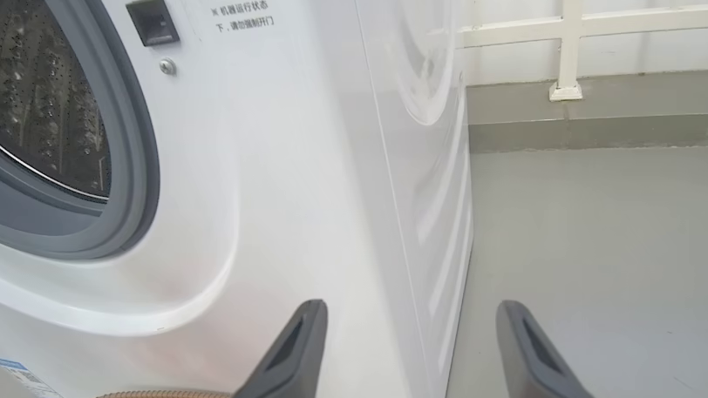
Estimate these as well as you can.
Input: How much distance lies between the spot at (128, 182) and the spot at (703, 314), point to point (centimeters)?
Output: 63.9cm or so.
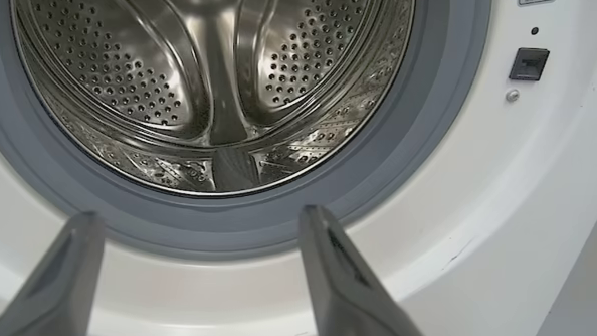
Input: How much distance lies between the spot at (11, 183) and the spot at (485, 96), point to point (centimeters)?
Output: 31.6cm or so.
